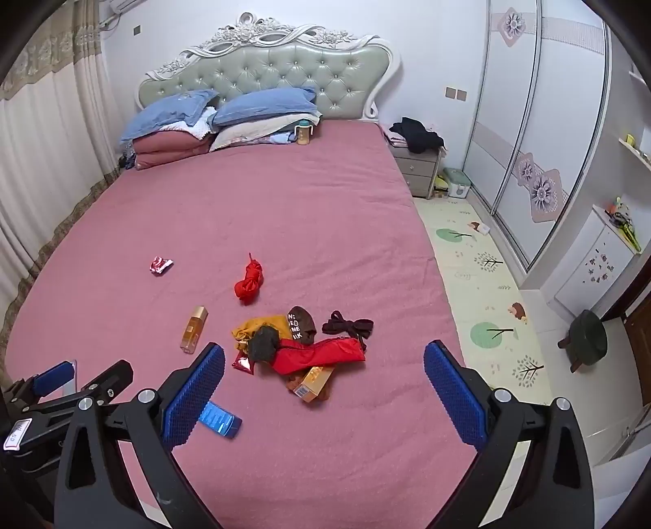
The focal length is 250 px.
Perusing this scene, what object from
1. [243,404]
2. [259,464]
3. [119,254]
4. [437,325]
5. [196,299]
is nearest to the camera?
[259,464]

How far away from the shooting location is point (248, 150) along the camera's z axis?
1.265m

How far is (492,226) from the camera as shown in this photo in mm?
1535

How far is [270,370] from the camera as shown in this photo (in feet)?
1.570

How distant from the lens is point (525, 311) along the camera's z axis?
1.120 metres

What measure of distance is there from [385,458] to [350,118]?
6.265ft

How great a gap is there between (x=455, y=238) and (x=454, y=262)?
0.245 metres

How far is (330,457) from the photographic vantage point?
0.360 meters

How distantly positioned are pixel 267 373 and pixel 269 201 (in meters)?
0.633

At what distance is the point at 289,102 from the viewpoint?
1.205m

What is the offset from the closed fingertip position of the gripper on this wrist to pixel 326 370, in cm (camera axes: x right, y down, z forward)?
(0.3, 13.9, 29.9)

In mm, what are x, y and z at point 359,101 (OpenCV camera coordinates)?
(254, -1224, 1465)

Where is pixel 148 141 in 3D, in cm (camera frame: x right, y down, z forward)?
(-115.7, -86.8, 116.5)

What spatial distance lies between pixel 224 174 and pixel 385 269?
0.900 meters

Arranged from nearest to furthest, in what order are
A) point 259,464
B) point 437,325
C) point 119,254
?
point 259,464 < point 437,325 < point 119,254

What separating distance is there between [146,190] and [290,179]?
84.0 cm

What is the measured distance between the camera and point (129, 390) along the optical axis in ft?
1.363

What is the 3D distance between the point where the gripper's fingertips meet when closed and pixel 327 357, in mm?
333

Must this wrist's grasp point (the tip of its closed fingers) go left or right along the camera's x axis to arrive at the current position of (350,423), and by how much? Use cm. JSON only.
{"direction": "right", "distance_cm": 4.8}

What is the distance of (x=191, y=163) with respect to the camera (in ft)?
4.019

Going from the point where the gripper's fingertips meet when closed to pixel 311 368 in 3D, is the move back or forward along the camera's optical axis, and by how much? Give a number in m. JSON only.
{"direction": "forward", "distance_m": 0.288}

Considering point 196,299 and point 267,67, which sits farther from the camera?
point 267,67

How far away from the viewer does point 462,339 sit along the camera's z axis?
1.049m

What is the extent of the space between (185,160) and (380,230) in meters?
1.314

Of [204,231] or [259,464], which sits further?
[204,231]

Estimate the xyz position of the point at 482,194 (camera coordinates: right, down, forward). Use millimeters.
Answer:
(1284, -641, 1653)

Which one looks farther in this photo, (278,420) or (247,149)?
(247,149)
